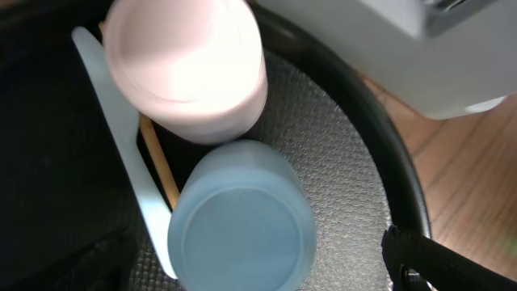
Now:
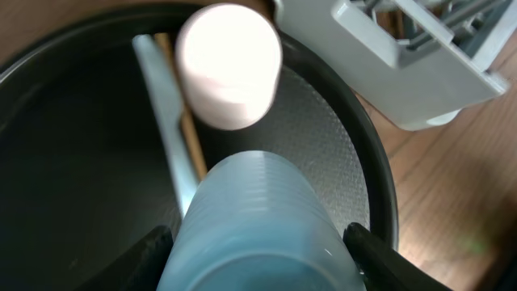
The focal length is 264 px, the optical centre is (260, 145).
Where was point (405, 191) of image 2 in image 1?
[437, 197]
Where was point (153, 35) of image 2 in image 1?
[95, 26]
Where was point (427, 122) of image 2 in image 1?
[466, 109]
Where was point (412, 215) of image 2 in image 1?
[448, 228]
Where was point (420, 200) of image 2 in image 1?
[458, 207]
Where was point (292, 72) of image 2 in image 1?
[280, 60]
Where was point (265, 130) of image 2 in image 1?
[250, 138]
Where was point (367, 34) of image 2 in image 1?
out of view
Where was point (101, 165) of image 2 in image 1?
[47, 201]
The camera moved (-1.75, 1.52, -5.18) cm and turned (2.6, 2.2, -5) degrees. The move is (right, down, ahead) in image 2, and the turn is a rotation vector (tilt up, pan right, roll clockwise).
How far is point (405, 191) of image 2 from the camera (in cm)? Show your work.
Same point in image 1: (437, 197)
Lens distortion: small
Corrected for the turn = (437, 197) rotated by (-2.6, -2.2, 5) degrees = (419, 223)
Disparity in y = 223 - 191 = 32 px
Pixels from centre = 223 - 145 = 78 px
Depth = (focal length × move down - pixels from centre × move ahead) / disparity = (264 × 1.52 - 78 × (-5.18)) / 32 = (401.28 - (-404.04)) / 32 = 805.32 / 32 = 25.2 cm
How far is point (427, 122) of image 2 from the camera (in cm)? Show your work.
Same point in image 1: (466, 109)
Lens distortion: small
Corrected for the turn = (466, 109) rotated by (-2.6, -2.2, 5) degrees = (451, 139)
Disparity in x = 451 - 427 = 24 px
Pixels from centre = 451 - 260 = 191 px
Depth = (focal length × move right - pixels from centre × move ahead) / disparity = (264 × (-1.75) - 191 × (-5.18)) / 24 = (-462 - (-989.38)) / 24 = 527.38 / 24 = 22.0 cm
